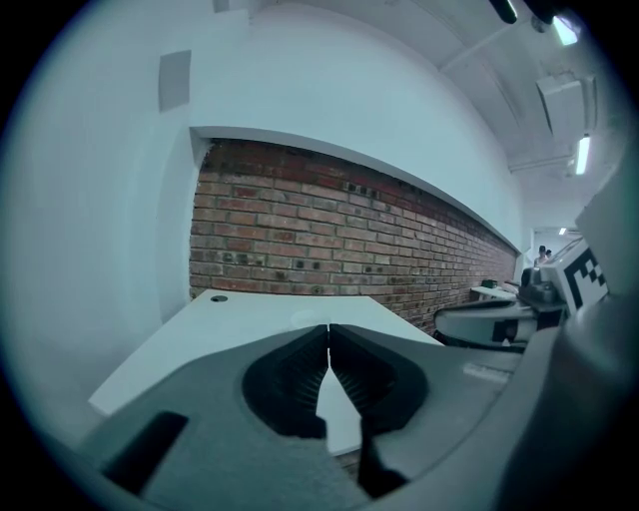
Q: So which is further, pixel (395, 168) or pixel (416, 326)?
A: Pixel (416, 326).
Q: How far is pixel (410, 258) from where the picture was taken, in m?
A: About 0.867 metres.
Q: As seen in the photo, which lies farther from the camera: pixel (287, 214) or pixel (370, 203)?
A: Pixel (370, 203).
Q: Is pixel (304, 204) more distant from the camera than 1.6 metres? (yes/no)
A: No.
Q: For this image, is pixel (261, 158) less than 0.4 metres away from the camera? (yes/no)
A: No.
